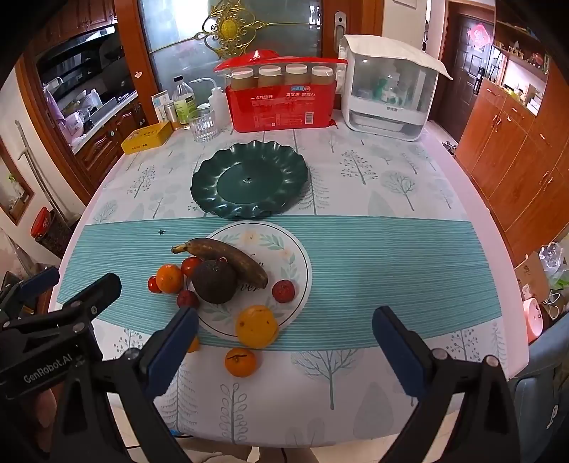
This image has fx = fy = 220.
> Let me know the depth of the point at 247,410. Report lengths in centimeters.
22.1 centimeters
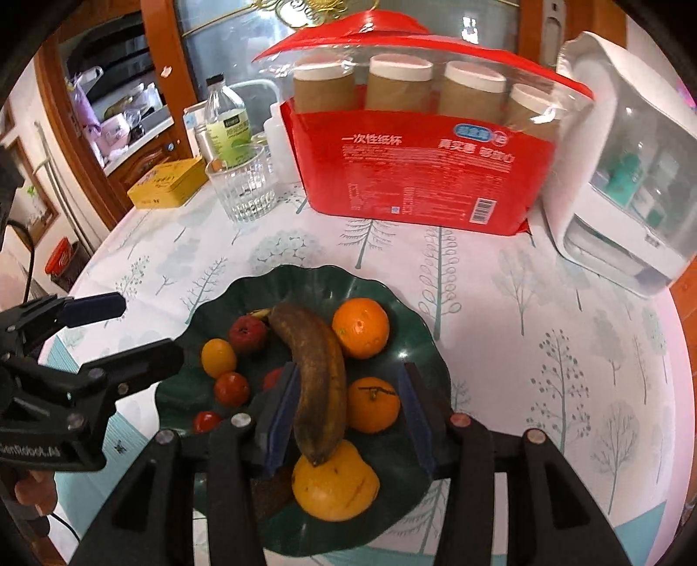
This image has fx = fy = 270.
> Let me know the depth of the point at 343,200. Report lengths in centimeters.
29.4 centimeters
